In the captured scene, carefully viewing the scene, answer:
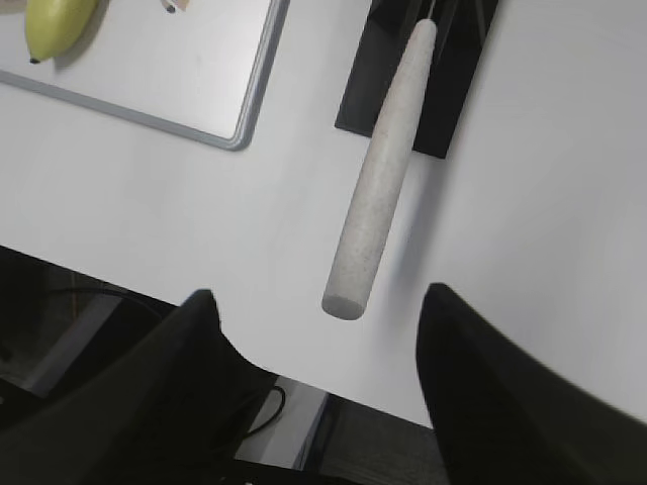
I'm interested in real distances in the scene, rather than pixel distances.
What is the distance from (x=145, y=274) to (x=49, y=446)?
0.326 metres

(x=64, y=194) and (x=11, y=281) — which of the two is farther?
(x=11, y=281)

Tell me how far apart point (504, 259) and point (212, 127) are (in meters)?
0.224

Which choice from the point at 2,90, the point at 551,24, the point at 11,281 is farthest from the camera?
the point at 11,281

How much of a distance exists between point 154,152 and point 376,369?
8.93 inches

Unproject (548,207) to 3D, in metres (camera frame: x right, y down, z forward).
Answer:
(0.151, -0.011, 0.338)

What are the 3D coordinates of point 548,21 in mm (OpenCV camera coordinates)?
(145, -132, 326)

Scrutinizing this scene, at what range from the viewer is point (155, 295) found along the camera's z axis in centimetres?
37.4

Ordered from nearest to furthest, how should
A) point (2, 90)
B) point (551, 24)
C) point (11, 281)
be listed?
1. point (551, 24)
2. point (2, 90)
3. point (11, 281)

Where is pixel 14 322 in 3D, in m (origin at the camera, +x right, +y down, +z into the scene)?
(-0.758, 0.243, 1.220)

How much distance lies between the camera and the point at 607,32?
323 mm

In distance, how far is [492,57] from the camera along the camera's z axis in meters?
0.332

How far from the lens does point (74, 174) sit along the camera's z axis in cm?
37.0

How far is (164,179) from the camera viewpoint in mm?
363

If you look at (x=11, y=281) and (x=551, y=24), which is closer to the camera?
(x=551, y=24)

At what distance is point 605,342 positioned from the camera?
345 millimetres

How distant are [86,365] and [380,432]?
0.732 m

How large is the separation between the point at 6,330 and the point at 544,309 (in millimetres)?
1295

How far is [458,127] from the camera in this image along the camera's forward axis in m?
0.339

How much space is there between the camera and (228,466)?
0.442m

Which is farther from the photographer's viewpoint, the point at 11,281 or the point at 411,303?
the point at 11,281

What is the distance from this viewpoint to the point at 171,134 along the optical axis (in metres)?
0.359

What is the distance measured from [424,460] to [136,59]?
1137 millimetres
